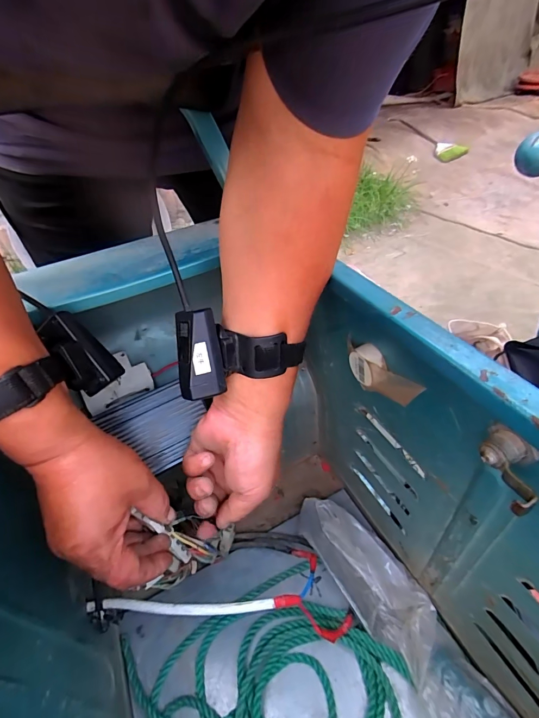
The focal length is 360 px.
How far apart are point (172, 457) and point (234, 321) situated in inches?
6.91

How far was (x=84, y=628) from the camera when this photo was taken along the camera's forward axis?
0.339 meters

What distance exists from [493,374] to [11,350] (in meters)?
0.293

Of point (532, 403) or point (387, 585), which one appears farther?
point (387, 585)

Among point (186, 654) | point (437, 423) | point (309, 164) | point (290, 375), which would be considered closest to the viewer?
point (309, 164)

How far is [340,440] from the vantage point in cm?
45.9

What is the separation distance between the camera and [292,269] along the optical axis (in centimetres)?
26.5

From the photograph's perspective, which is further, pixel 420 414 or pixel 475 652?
pixel 475 652

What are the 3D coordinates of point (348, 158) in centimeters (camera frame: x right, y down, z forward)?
(5.4, -13.7, 24.4)

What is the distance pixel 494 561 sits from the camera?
0.270 m

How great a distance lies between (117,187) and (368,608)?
0.590m

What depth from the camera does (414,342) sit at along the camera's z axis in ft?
0.772

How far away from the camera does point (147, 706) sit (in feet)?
1.165

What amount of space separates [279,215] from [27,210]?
35.6 centimetres

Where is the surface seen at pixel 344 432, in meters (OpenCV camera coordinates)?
(0.093, 0.091, 0.442)

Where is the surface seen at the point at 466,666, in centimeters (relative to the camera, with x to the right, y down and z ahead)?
(18.3, 28.5, 33.1)

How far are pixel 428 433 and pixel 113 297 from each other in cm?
29.5

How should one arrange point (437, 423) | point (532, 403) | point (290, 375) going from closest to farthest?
1. point (532, 403)
2. point (437, 423)
3. point (290, 375)

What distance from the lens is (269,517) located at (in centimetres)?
49.7

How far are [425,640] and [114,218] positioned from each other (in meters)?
0.603

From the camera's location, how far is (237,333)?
289 mm

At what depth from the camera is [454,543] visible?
0.303m

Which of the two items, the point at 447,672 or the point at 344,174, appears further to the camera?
the point at 447,672
